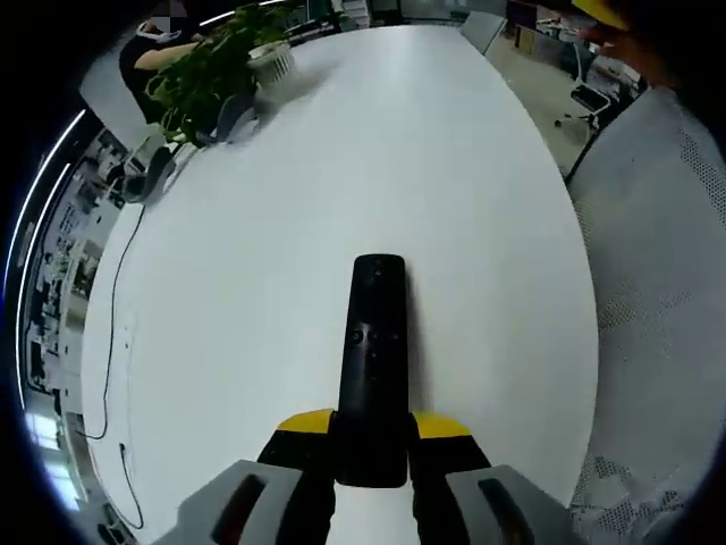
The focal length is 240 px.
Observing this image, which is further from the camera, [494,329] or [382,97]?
[382,97]

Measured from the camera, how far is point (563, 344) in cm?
14.2

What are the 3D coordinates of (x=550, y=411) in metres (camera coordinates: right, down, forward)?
(0.133, 0.090, 0.128)

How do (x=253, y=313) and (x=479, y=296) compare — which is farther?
(x=253, y=313)

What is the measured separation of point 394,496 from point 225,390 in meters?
0.170

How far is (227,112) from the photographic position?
0.250 metres

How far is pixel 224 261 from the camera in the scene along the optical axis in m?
0.221

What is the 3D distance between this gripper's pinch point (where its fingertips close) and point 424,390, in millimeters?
50

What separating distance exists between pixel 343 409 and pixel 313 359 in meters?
0.069

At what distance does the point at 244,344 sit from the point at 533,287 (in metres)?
0.248

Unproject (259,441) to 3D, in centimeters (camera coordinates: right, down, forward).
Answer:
(-9.8, 12.6, 15.7)

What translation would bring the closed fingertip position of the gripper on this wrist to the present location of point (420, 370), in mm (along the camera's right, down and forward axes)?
(34, 4, 34)

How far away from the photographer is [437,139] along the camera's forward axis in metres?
0.228

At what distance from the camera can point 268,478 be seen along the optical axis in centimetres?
4.9

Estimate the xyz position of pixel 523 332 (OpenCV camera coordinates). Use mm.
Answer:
(111, 30, 152)

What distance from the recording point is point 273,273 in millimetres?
203

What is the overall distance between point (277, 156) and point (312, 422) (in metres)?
0.314

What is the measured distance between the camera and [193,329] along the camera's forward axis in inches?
7.95

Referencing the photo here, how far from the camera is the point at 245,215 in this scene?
0.237m

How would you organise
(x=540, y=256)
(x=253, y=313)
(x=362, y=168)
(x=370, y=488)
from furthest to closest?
(x=362, y=168) → (x=253, y=313) → (x=540, y=256) → (x=370, y=488)

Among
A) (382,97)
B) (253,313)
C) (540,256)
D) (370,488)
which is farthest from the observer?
(382,97)

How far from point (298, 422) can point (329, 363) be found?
0.083 m

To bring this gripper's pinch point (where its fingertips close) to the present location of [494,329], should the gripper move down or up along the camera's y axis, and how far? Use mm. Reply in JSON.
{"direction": "up", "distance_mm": 23}

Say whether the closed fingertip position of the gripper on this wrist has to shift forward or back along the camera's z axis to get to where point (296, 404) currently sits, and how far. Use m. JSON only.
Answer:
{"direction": "forward", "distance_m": 0.039}

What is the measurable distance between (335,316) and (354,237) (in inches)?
2.69

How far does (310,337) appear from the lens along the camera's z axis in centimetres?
17.8
